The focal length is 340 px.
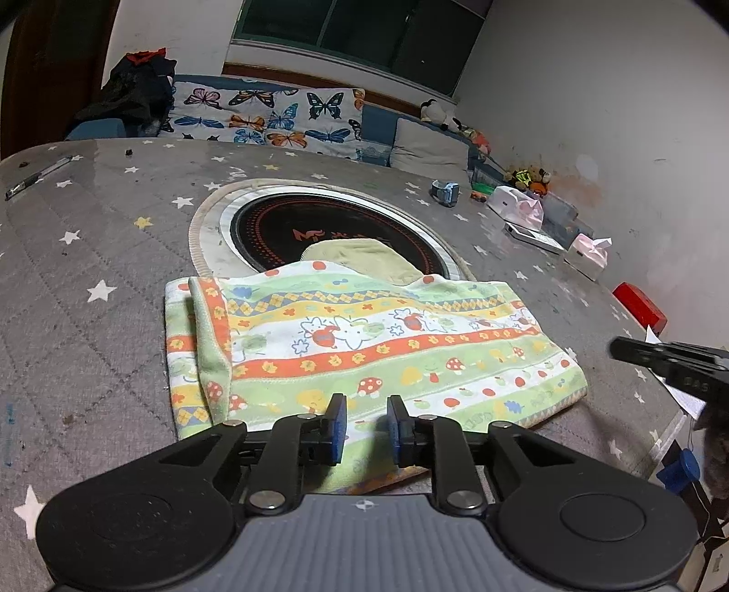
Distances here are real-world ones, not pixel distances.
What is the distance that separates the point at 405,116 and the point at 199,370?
2387 mm

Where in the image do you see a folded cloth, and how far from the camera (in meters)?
[387, 337], 0.211 meters

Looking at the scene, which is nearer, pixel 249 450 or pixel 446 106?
pixel 249 450

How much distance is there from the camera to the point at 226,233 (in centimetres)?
29.3

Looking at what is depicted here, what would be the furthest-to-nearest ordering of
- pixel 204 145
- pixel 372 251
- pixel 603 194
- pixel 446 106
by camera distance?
pixel 446 106
pixel 603 194
pixel 204 145
pixel 372 251

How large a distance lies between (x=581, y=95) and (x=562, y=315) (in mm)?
2284

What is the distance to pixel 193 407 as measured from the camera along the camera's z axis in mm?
147

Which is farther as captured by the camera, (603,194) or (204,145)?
(603,194)

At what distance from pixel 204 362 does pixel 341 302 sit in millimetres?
97

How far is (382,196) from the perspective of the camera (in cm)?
49.6

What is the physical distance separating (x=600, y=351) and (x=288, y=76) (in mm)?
2425

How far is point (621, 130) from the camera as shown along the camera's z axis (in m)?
1.390

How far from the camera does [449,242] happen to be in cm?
44.0

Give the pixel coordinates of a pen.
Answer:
[36,177]

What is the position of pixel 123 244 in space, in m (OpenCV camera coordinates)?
(-0.207, -0.065, 0.229)

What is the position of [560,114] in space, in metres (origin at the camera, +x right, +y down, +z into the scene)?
(1.365, -1.460, 1.766)

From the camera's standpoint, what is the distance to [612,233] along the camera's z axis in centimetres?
158.3

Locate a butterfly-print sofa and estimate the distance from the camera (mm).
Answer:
[273,113], 1568 mm

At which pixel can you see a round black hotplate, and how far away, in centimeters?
(282, 223), 34.5 centimeters

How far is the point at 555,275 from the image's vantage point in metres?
0.512

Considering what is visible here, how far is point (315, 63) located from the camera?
198.8cm

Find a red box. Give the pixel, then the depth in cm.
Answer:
(638, 309), 119.0 cm

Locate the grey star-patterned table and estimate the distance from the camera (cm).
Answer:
[91, 227], 22.9 cm
